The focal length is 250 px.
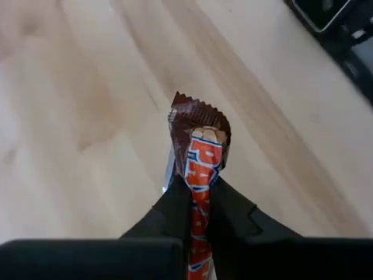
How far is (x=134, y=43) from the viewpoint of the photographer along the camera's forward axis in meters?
0.230

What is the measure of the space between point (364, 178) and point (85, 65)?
0.823 ft

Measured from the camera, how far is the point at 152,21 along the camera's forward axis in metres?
0.234

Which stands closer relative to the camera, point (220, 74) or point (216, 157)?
point (216, 157)

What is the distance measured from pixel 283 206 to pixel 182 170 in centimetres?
13.4

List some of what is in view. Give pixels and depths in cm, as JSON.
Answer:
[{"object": "dark brown mini bar", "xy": [200, 144], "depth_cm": 9.3}]

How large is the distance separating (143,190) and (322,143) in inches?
5.82

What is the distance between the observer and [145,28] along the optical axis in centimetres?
23.2

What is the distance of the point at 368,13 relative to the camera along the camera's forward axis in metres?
0.188

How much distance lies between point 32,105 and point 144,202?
0.442 ft

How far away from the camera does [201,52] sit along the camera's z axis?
225 mm

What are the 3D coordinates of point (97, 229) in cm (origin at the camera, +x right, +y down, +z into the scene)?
(-7.1, 7.1, 19.6)

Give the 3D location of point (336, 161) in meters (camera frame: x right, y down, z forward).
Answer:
(0.117, 0.017, 0.203)

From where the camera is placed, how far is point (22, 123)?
21.6 centimetres

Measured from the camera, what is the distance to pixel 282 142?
8.14 inches

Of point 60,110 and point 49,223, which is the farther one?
point 60,110

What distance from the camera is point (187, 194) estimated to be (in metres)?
0.085
